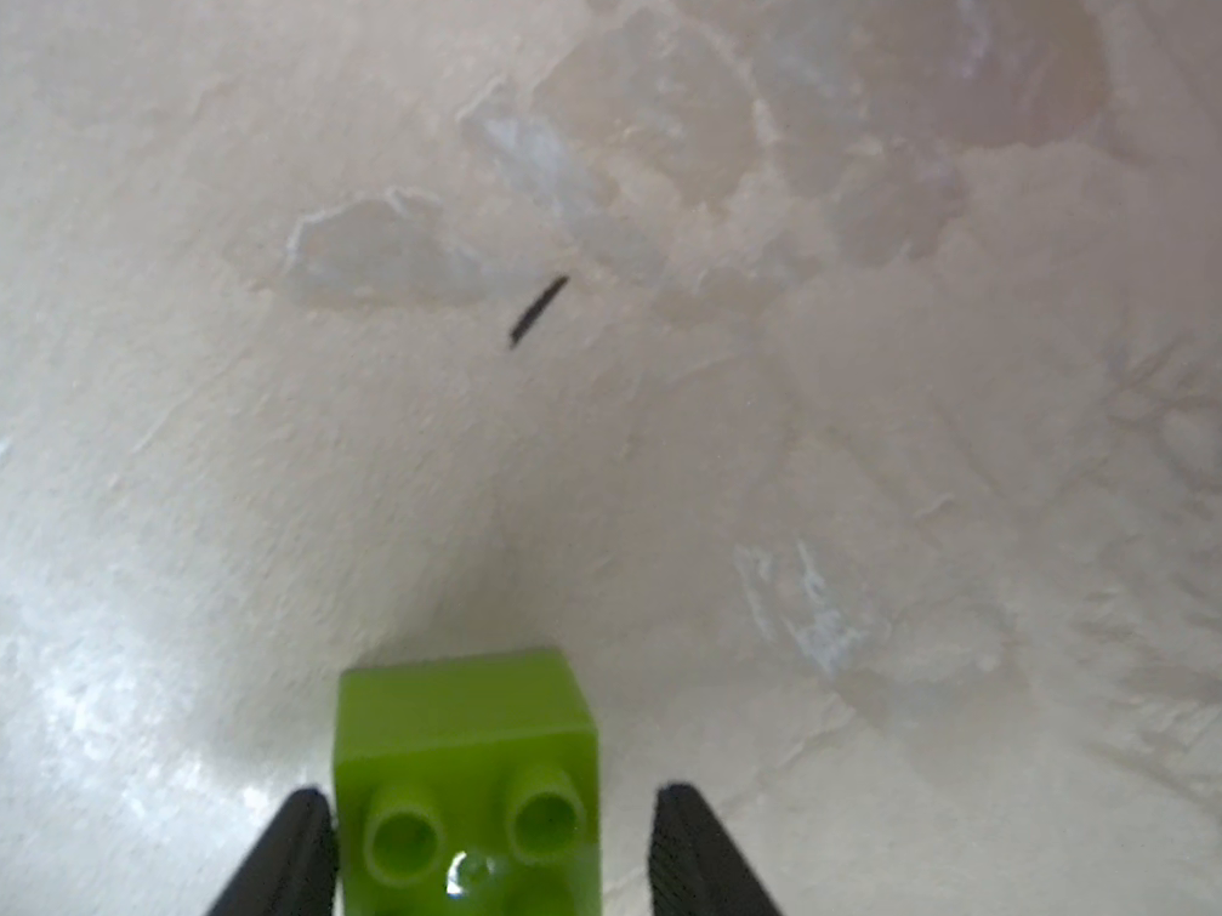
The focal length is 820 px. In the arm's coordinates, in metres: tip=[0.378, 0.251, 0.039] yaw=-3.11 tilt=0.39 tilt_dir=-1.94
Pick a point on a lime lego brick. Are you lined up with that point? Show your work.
Lime lego brick: pixel (466, 832)
Where the gripper would land: (498, 846)
Error right in the picture ≈ -0.004 m
Error up in the picture ≈ 0.002 m
Picture right, in the arm's axes = (cos(yaw), sin(yaw)) = (cos(-3.11), sin(-3.11)) = (-1.000, -0.032)
Picture up, in the arm's axes = (-sin(yaw), cos(yaw)) = (0.032, -1.000)
Move = error right × picture right + error up × picture up = -0.004 × (-1.000, -0.032) + 0.002 × (0.032, -1.000) = (0.004, -0.002) m
Goal = tip + move = (0.378, 0.251) + (0.004, -0.002) = (0.382, 0.249) m
Length of the move = √(0.004² + (-0.002)²) = 0.004 m
Lined up (within 0.02 m)? 0.004 < 0.02, so yes
